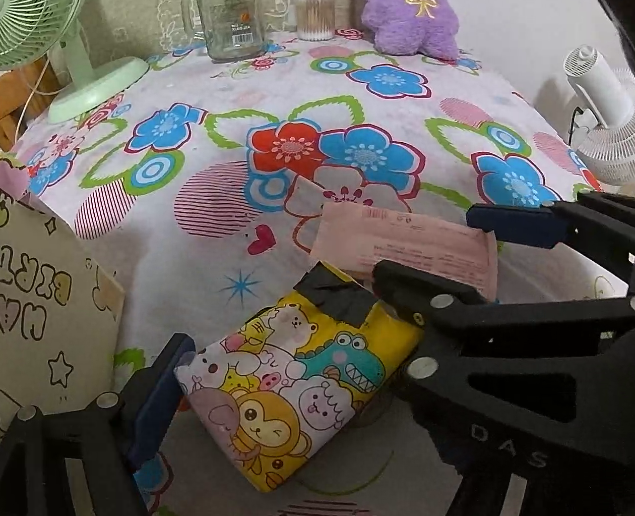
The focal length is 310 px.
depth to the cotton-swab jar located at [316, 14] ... 32.4 cm
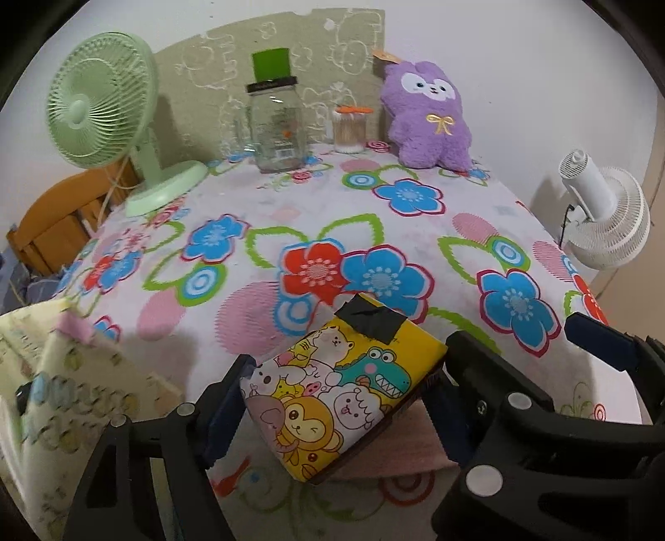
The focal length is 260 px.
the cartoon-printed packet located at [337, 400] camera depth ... 8.3 cm
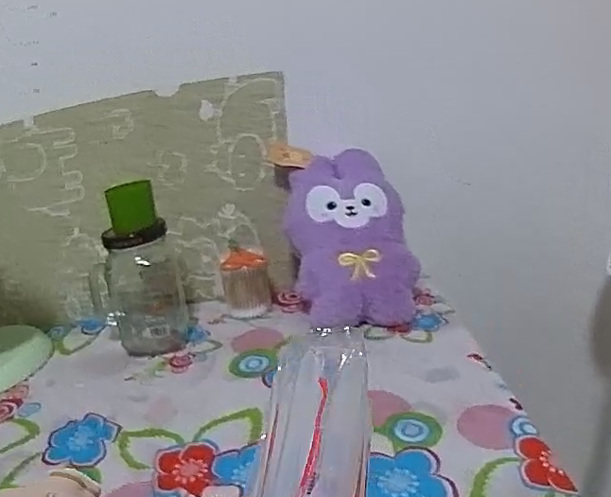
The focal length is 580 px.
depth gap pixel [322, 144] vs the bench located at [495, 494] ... 35.8 cm
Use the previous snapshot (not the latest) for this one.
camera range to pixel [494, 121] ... 37.3 cm
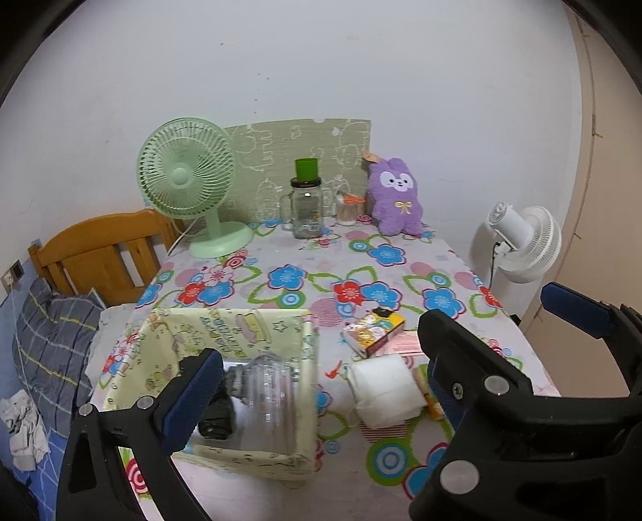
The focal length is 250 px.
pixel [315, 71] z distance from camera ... 45.5 cm
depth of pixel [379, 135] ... 57.7 cm
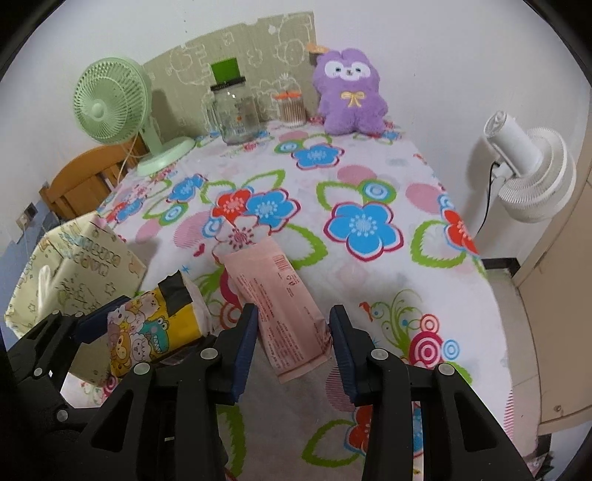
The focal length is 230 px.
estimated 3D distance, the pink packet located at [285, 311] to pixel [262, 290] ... 1.9 cm
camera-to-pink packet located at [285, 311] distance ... 12.2 cm
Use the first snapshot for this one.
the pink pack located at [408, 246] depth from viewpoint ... 14.0 cm
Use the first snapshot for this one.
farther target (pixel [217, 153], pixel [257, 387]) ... pixel [217, 153]
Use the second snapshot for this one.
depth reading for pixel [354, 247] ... 21.2 cm
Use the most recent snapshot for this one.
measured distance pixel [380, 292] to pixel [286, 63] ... 52.1 cm
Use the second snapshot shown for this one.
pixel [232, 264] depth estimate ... 20.8 cm
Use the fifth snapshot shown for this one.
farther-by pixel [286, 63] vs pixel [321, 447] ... 28.1 cm
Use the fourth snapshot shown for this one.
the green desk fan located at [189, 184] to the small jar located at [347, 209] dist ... 38.5 cm
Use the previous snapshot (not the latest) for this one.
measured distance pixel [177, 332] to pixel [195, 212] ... 28.6 cm
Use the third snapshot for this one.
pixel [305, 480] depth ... 11.1 cm
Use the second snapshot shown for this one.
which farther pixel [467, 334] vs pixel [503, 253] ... pixel [503, 253]
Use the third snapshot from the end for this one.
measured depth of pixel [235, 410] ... 50.1 cm
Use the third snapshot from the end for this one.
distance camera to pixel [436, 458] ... 40.9 cm
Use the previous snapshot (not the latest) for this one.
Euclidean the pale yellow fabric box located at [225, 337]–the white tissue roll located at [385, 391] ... 18.8 cm
